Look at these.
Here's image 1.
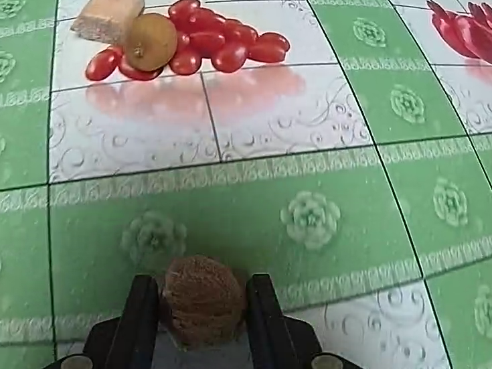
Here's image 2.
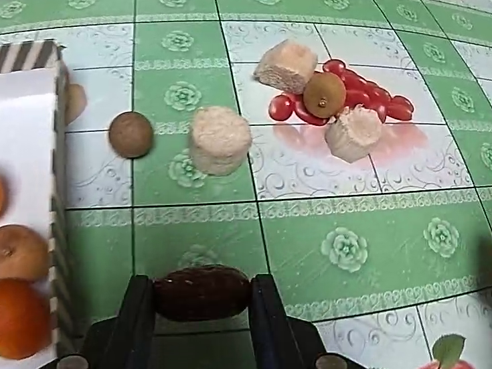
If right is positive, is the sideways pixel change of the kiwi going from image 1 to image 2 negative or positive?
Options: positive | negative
positive
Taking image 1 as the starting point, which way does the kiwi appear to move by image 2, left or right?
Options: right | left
right
